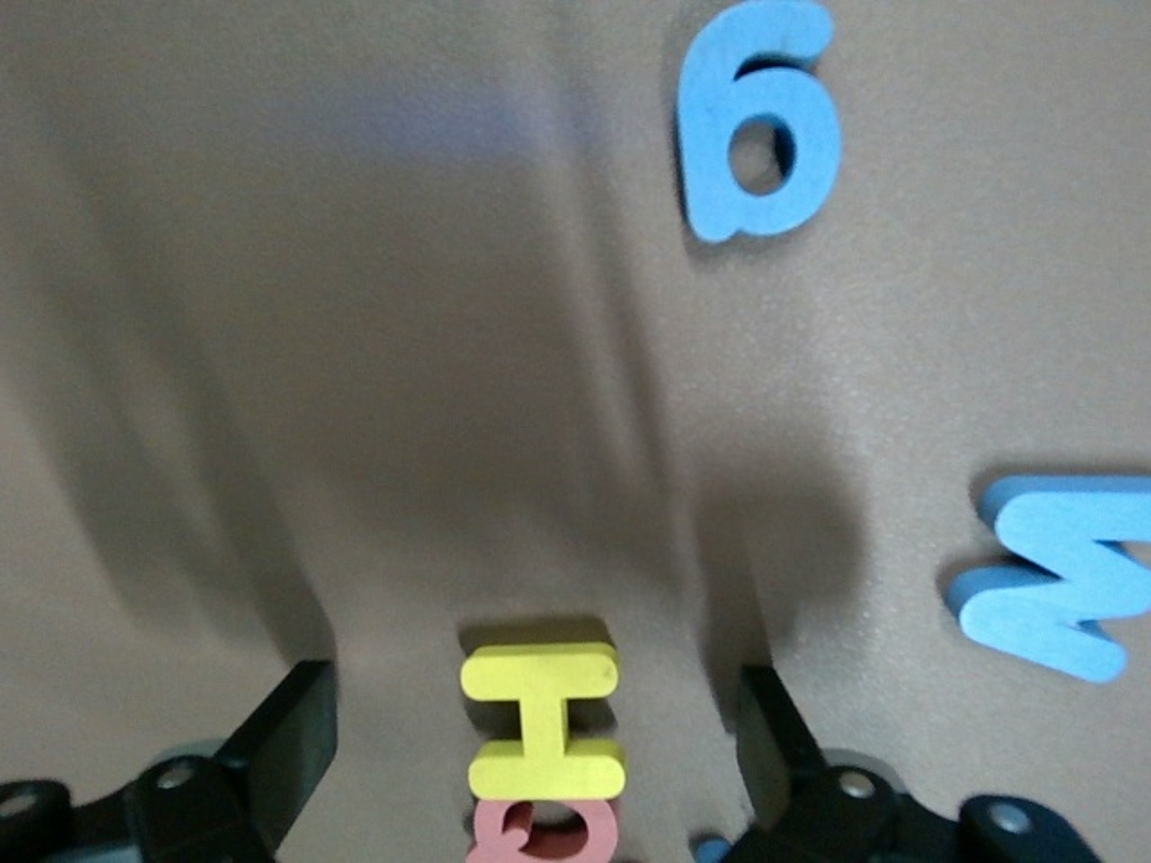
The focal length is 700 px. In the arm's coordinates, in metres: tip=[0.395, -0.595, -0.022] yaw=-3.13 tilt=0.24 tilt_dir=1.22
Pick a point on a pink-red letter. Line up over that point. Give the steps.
Pink-red letter: at (549, 833)
Where the gripper would land: (537, 702)
Offset right in the image ~ 0.004 m
Offset up in the image ~ -0.026 m
Image right, in the arm's axes = (cos(yaw), sin(yaw)) = (cos(-3.13), sin(-3.13)) = (-1.000, -0.012)
Image up, in the arm's axes = (-sin(yaw), cos(yaw)) = (0.012, -1.000)
Move = offset right * image right + offset up * image up = 0.004 * (-1.000, -0.012) + (-0.026) * (0.012, -1.000) = (-0.004, 0.026) m
New position = tip + move = (0.395, -0.595) + (-0.004, 0.026) = (0.391, -0.569) m
Length of the move = sqrt((-0.004)**2 + 0.026**2) = 0.026 m
Lined up before the move (within 0.02 m)? 0.026 >= 0.02, so no
